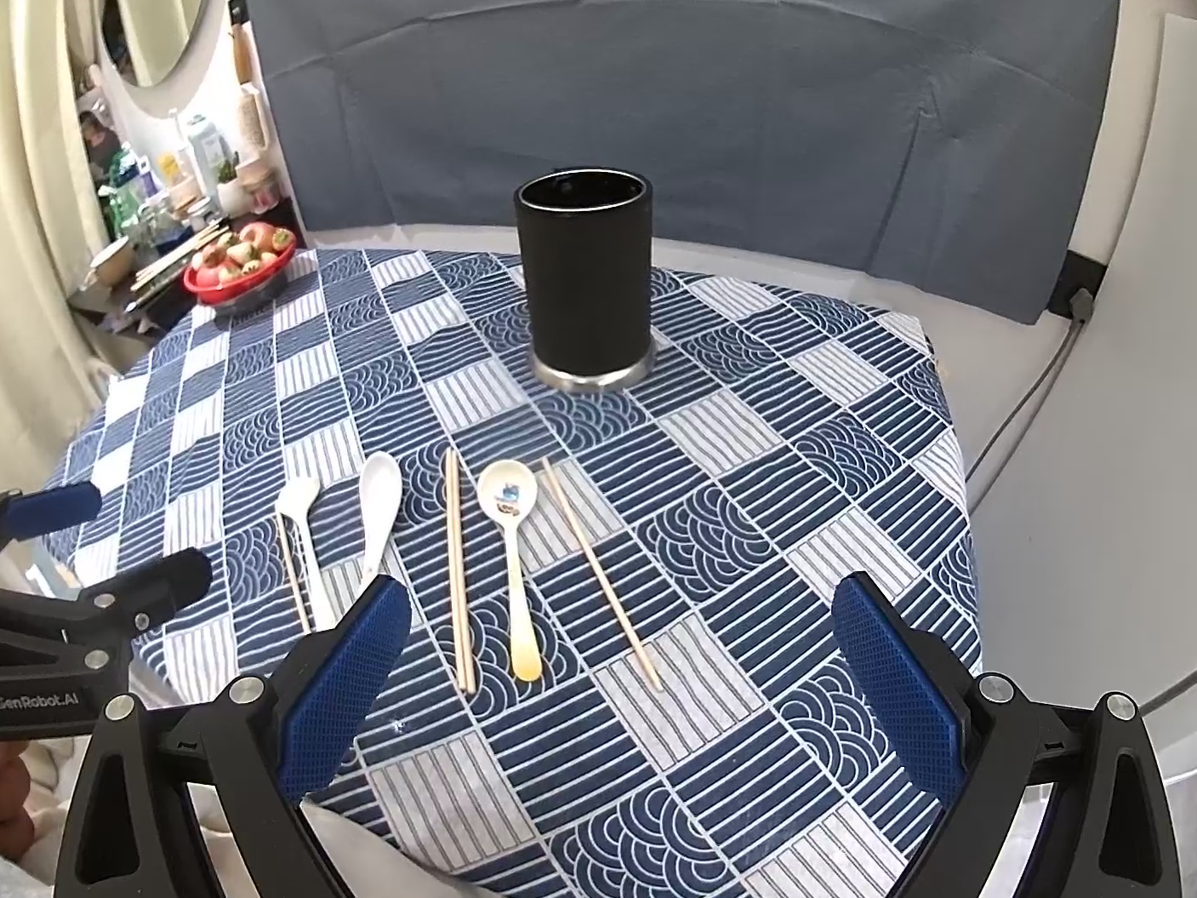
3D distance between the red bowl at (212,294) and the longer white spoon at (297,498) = 39.8 centimeters
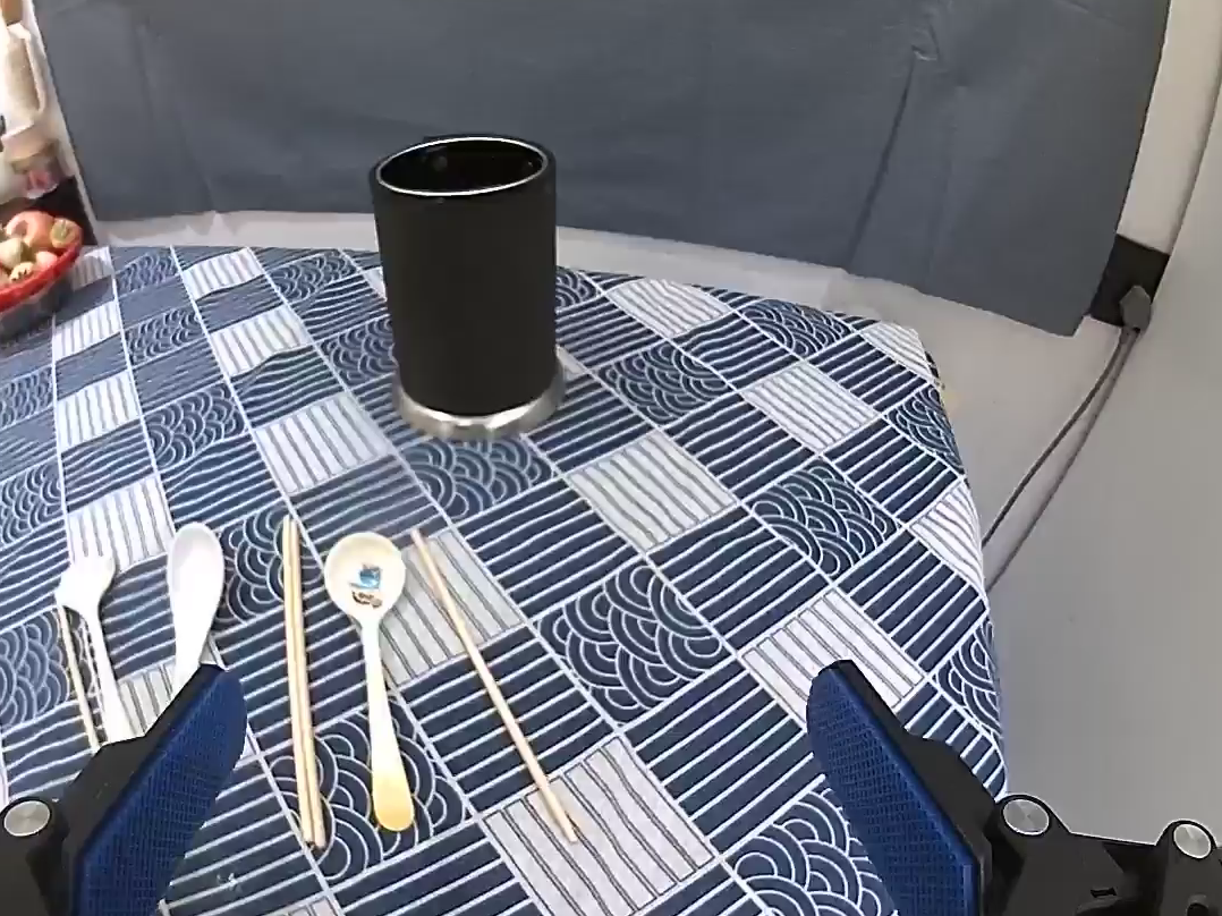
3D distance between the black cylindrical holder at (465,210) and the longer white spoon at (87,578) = 30.0 centimeters
